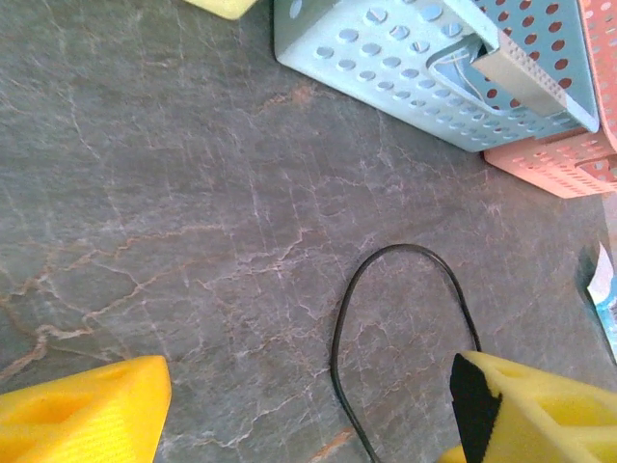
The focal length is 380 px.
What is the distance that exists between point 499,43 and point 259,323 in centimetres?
15.1

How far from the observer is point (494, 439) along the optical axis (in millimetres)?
73

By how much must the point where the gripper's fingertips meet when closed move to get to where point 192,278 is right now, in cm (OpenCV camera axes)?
(-4.3, -1.7, 4.9)

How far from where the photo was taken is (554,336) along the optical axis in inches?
13.79

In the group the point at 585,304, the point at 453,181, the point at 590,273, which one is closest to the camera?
the point at 453,181

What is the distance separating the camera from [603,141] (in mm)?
251

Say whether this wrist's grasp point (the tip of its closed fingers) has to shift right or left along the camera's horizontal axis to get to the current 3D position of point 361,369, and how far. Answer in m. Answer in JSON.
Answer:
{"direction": "right", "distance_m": 0.027}

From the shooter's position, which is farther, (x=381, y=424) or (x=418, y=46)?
(x=381, y=424)

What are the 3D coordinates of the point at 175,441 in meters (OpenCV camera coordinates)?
(-0.044, 0.071, 0.129)

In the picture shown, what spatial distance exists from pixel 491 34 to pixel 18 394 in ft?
0.608

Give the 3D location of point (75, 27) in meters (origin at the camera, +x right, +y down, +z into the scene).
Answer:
(-0.079, -0.071, 0.131)

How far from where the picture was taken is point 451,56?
16.6 centimetres

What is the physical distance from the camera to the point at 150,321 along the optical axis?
0.130 m

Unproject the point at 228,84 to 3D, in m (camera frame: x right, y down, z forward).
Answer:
(-0.034, -0.065, 0.167)

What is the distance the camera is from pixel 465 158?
29.6cm

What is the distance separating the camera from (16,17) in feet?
0.395

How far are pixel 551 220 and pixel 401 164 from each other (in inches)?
10.08

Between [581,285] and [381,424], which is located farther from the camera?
[581,285]

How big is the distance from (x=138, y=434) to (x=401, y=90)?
0.195 metres

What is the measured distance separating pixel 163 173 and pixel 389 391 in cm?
15.5

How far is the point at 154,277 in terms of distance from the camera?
13.4 centimetres

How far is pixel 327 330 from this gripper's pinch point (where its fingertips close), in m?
0.087

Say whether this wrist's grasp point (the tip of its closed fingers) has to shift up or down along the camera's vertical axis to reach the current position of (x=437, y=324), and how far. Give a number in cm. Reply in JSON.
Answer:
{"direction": "down", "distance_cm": 2.3}

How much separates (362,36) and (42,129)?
0.127 metres

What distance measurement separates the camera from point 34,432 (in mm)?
60

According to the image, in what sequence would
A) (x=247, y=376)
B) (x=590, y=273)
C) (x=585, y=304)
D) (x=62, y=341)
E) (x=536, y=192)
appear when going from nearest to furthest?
1. (x=62, y=341)
2. (x=247, y=376)
3. (x=536, y=192)
4. (x=585, y=304)
5. (x=590, y=273)

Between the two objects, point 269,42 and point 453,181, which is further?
point 453,181
